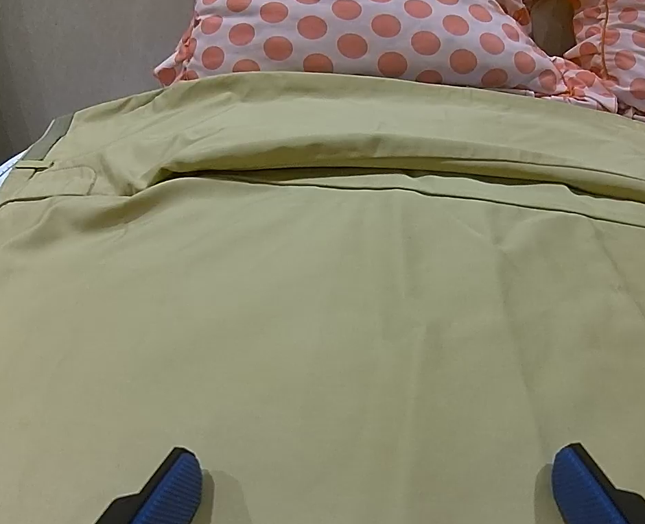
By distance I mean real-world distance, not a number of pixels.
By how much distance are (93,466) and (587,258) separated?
0.700 ft

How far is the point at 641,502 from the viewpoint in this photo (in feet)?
0.197

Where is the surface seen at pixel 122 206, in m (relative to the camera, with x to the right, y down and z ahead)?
(-0.117, -0.036, 0.227)

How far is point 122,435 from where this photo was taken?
0.383ft

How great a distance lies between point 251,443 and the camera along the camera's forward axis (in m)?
0.112

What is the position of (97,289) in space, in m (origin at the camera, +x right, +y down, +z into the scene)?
(-0.107, 0.008, 0.179)

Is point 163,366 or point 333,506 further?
point 163,366

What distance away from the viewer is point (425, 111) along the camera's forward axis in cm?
31.5

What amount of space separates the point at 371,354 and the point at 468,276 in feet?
0.186

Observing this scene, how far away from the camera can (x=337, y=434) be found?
0.367 ft

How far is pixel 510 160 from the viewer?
0.222 metres

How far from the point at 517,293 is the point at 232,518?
0.129 metres

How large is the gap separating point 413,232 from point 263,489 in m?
0.129

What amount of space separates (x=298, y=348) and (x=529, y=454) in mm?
82

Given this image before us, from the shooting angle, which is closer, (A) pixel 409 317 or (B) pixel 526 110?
(A) pixel 409 317

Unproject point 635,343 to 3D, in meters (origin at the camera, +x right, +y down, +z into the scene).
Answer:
(0.116, 0.026, 0.124)

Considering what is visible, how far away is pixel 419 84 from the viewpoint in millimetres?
370

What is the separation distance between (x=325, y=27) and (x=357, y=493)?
1.353 ft

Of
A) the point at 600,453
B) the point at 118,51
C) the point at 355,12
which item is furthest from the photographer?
the point at 118,51

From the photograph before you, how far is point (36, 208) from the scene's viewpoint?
0.777ft

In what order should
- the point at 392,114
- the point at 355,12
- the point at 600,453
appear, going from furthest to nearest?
the point at 355,12 > the point at 392,114 > the point at 600,453

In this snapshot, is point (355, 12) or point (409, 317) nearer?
point (409, 317)

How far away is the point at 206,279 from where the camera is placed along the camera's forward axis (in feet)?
0.575
